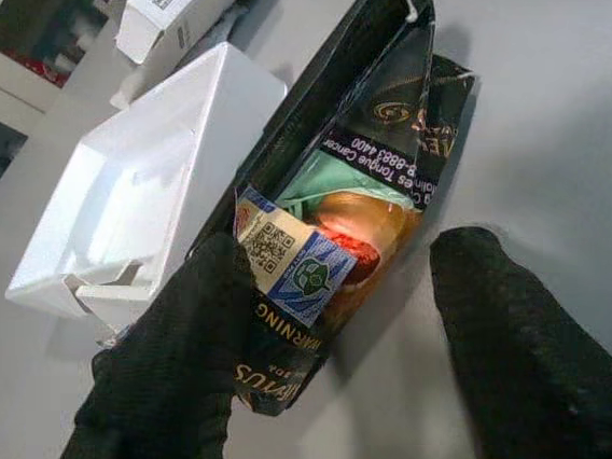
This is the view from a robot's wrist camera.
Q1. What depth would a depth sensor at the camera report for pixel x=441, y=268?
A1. 99 millimeters

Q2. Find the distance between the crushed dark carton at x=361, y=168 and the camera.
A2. 106 millimeters

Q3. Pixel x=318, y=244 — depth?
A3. 103 millimeters

